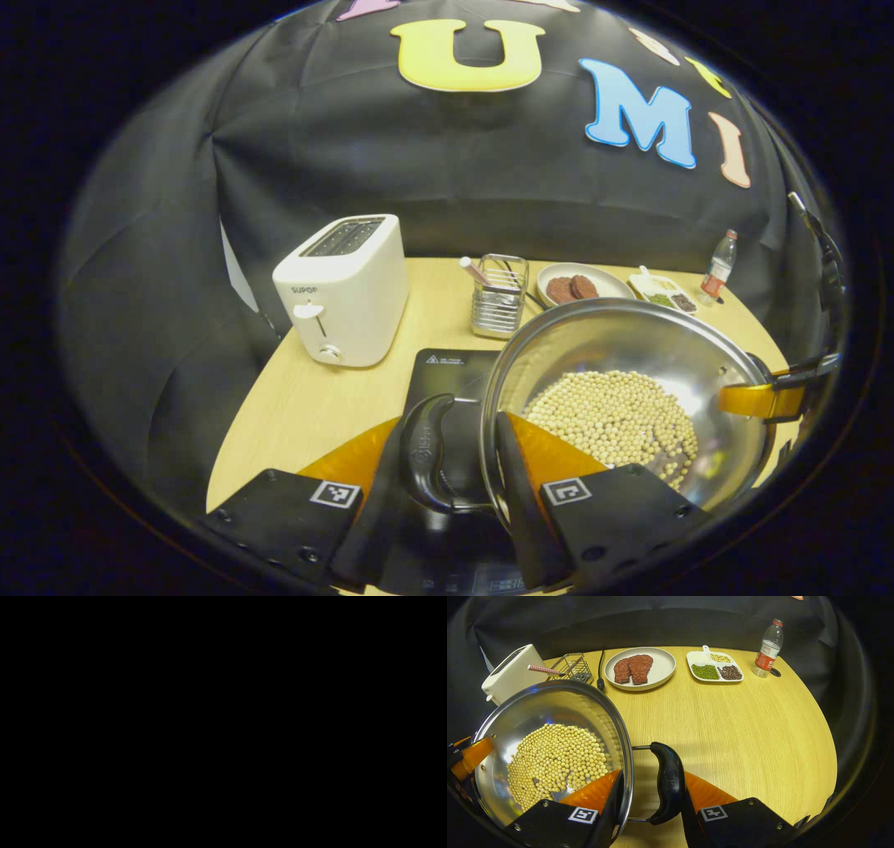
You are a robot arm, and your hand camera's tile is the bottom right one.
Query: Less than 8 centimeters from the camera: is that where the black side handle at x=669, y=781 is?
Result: No
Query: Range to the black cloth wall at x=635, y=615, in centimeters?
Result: About 37.1 centimeters
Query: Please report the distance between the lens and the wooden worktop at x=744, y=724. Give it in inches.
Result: About 12.5 inches
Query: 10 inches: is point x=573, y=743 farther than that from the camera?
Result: No
